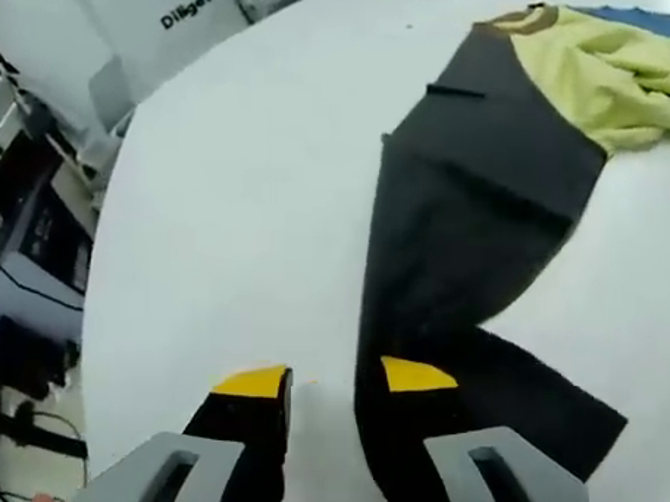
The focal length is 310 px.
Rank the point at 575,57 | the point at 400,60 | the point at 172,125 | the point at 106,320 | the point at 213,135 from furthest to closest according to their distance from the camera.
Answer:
the point at 172,125, the point at 213,135, the point at 400,60, the point at 106,320, the point at 575,57

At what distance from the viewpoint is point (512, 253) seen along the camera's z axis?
0.419 ft

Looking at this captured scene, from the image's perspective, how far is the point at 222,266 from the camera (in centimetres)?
20.0

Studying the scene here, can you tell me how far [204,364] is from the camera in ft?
0.538

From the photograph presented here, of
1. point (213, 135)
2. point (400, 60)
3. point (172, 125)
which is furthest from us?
point (172, 125)

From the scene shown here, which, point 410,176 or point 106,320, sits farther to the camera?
point 106,320

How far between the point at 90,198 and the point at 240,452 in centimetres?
245.9

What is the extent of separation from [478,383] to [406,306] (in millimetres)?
47

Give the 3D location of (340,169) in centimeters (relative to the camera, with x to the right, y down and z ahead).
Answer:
(0.4, -5.5, 20.8)

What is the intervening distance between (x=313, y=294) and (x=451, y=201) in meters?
0.086

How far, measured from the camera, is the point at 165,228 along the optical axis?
0.833 feet

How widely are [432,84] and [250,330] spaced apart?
0.221 meters

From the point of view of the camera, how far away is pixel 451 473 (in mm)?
49

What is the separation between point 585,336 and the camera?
0.325 ft

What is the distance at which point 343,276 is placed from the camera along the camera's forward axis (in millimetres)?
163

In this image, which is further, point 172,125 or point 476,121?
point 172,125

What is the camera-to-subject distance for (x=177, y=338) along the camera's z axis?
18.2 cm

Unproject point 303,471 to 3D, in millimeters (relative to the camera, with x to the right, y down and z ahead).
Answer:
(-14, 101, 115)

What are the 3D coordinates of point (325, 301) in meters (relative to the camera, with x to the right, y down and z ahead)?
(-0.005, 0.026, 0.159)

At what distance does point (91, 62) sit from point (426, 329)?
236.0cm

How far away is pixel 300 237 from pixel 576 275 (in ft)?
0.505

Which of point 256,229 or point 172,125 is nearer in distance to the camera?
point 256,229

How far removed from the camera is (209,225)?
230 mm
